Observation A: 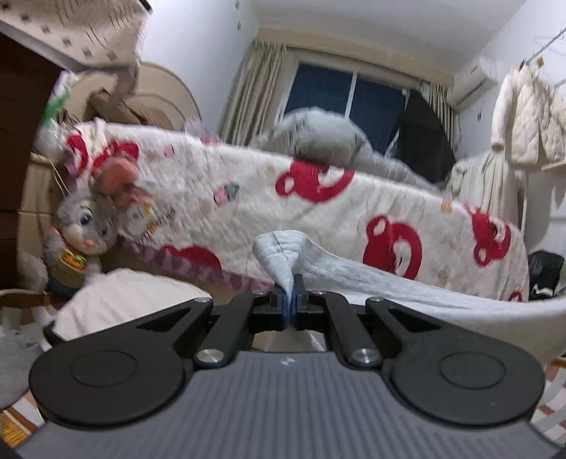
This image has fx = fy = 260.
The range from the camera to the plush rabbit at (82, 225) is fifty-four centimetres.
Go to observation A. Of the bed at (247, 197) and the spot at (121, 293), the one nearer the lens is the spot at (121, 293).
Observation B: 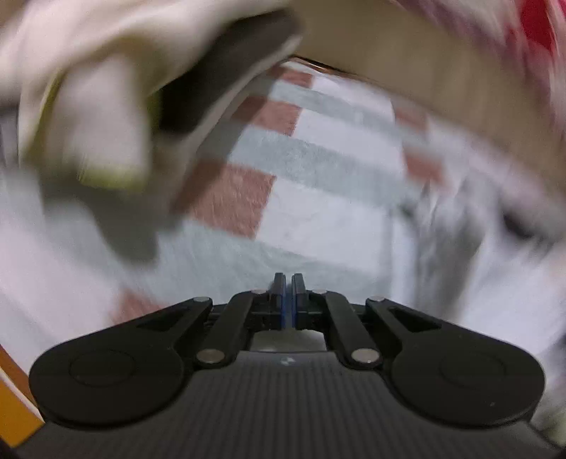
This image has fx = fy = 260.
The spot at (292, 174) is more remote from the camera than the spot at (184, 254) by eight centimetres.
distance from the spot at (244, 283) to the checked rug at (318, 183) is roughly twelve centimetres
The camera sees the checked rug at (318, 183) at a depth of twenty-five centimetres.
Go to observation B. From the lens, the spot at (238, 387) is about five centimetres away.
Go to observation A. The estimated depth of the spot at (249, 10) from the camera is two hundred six centimetres.
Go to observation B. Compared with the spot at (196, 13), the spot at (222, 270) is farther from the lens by eight centimetres.
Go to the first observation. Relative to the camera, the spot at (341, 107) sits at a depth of two hundred sixty-two centimetres.
